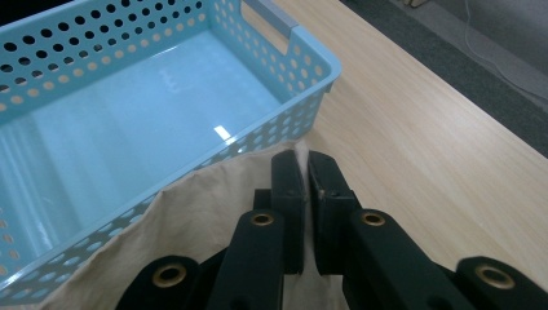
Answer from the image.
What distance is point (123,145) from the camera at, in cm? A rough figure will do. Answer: About 28 cm.
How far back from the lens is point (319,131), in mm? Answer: Its depth is about 295 mm.
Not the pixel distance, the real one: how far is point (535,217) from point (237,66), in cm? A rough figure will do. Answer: Straight line: 34 cm.
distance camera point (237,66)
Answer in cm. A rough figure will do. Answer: Roughly 33 cm.
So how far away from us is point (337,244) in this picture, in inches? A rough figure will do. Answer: Its depth is about 3 in.
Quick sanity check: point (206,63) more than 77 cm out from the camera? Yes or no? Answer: No
